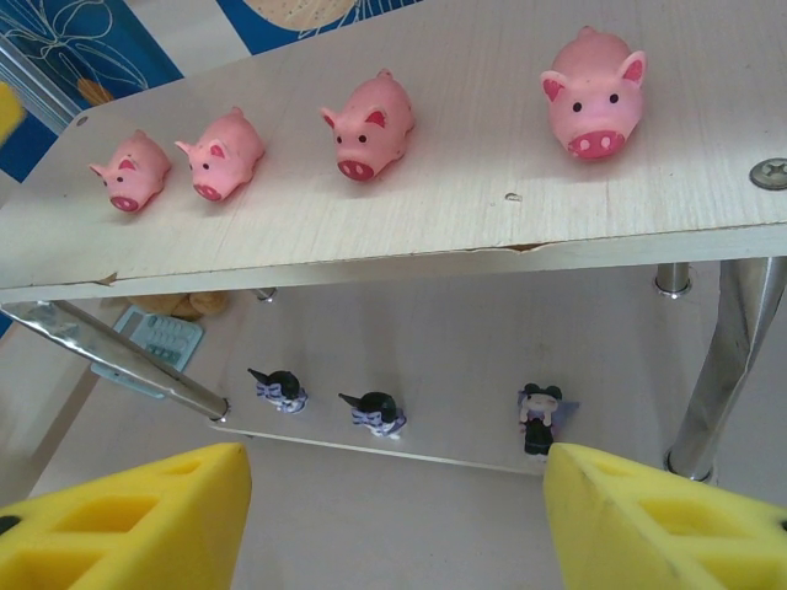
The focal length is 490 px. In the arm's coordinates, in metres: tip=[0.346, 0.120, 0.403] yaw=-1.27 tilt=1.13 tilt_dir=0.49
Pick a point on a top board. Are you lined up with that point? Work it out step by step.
Top board: pixel (467, 184)
Spot straight below the gripper: (456, 512)
Gap right in the picture ~ 0.013 m
Gap up in the picture ~ 0.119 m
Picture right, in the arm's axes = (cos(yaw), sin(yaw)) = (cos(-1.27), sin(-1.27)) = (0.296, -0.955)
Picture up, in the arm's axes = (-sin(yaw), cos(yaw)) = (0.955, 0.296)
Move = gap right * picture right + gap up * picture up = 0.013 * (0.296, -0.955) + 0.119 * (0.955, 0.296) = (0.117, 0.023) m
Target = tip + move = (0.346, 0.120) + (0.117, 0.023) = (0.463, 0.143) m
Length of the move = sqrt(0.117**2 + 0.023**2) = 0.119 m
Lined up (within 0.02 m)? 0.119 >= 0.02, so no
